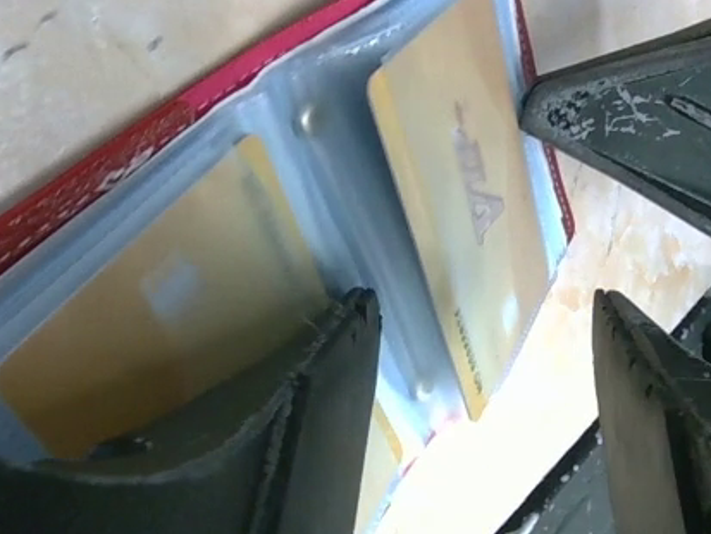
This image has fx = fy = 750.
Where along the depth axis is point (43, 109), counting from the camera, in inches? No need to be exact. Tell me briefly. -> In camera coordinates, point (43, 109) has a depth of 4 in.
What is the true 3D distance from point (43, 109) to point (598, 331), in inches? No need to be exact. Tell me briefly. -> Taking depth into account, point (43, 109) and point (598, 331) are 4 in apart.
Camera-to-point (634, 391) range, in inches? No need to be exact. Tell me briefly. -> The estimated depth of point (634, 391) from the camera is 4 in.
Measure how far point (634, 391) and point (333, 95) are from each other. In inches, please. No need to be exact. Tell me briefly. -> In the real scene, point (634, 391) and point (333, 95) are separated by 3 in, point to point.
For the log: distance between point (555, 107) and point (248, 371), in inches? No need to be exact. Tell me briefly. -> The distance of point (555, 107) from point (248, 371) is about 4 in.
